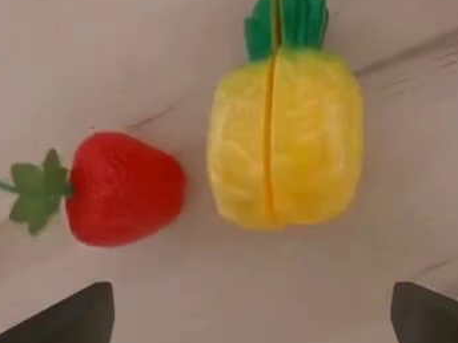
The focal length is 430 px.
To place the yellow toy pineapple at the red strawberry at column 123, row 186, the robot would have to move it horizontally to the left in the image.
best vertical move in the frame to get away from the yellow toy pineapple: down
